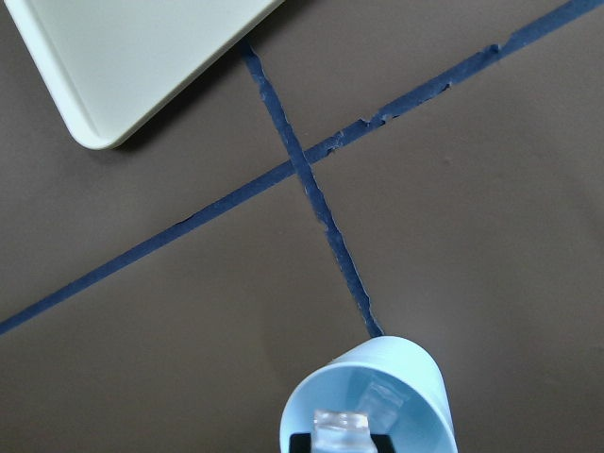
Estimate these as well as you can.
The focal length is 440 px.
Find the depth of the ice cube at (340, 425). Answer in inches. Roughly 5.7 inches from the viewpoint.
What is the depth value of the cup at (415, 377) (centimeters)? I'd estimate 18.7 centimeters.
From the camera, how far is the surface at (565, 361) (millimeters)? The camera is 230 millimeters from the surface at (565, 361).
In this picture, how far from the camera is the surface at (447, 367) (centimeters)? It's about 25.1 centimeters away.
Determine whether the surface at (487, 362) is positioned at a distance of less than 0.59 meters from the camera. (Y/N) Y
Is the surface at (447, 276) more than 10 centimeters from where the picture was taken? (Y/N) Y
